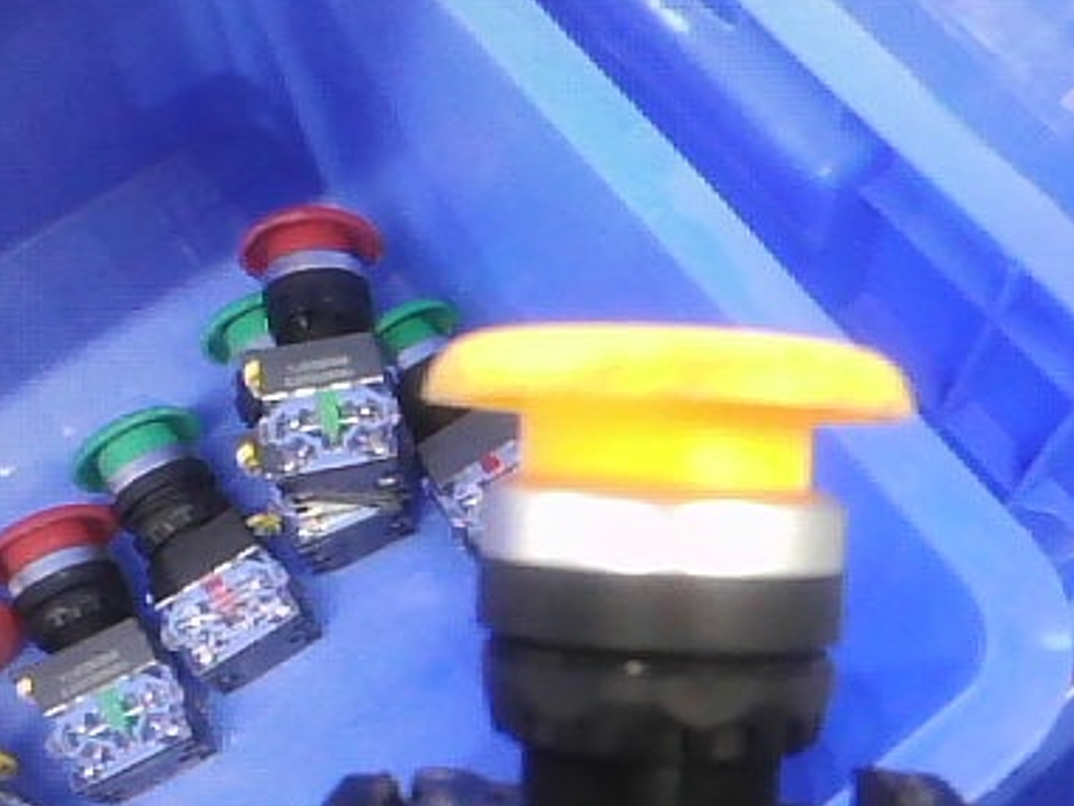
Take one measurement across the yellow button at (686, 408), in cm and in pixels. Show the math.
Real size ≈ 3.9 cm
Edges: (429, 398), (896, 417)
Size in the image = √((896 − 429)² + (417 − 398)²) = 467 px
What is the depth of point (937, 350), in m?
0.327
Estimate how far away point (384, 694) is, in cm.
39.9
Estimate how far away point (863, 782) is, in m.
0.112
